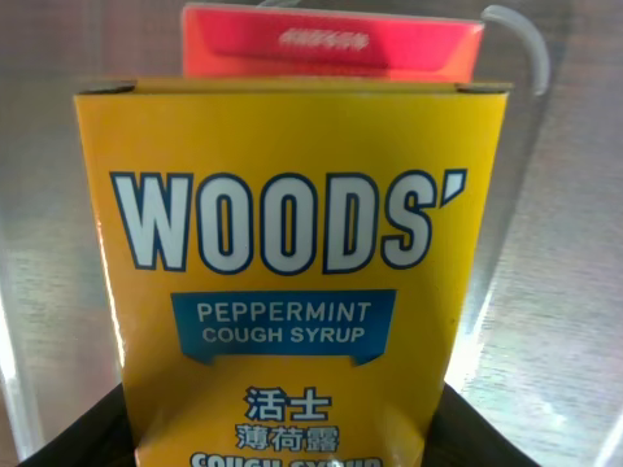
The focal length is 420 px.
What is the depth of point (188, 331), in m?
0.065
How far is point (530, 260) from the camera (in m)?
0.154
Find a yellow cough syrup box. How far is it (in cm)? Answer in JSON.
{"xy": [287, 192], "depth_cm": 5.7}
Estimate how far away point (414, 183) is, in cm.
5.6
